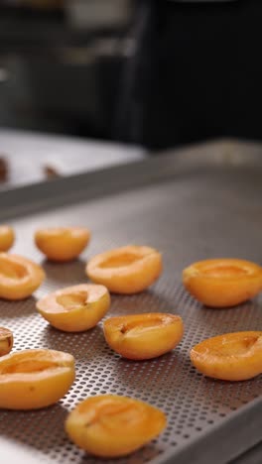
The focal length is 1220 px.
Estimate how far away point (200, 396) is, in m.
0.62
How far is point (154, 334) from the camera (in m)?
0.65
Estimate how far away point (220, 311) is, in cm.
73.8
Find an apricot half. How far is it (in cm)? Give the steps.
Position in the image: (113, 424)
Edge pixels: (65, 427), (166, 422)
Size in the image = sqrt((166 - 65)**2 + (427 - 422)**2) = 101 px
Actual size ~ 4.6 cm
Distance = focal length * actual size / size in the image = 1220 * 4.6 / 101 = 55.6 cm
